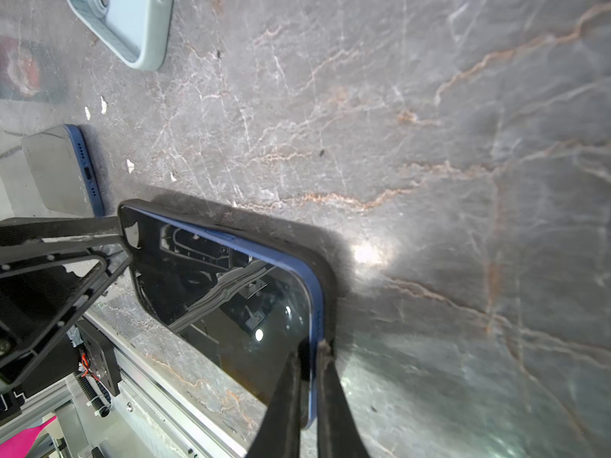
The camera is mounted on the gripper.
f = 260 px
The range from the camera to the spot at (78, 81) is 182 millimeters.
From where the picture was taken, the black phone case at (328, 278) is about 97 millimeters away.
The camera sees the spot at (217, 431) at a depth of 193 millimeters.
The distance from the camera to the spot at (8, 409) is 280 millimeters.
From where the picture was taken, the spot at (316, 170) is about 91 millimeters away.
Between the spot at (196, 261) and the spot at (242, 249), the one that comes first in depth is the spot at (242, 249).
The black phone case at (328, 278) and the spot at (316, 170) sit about 37 millimeters from each other.
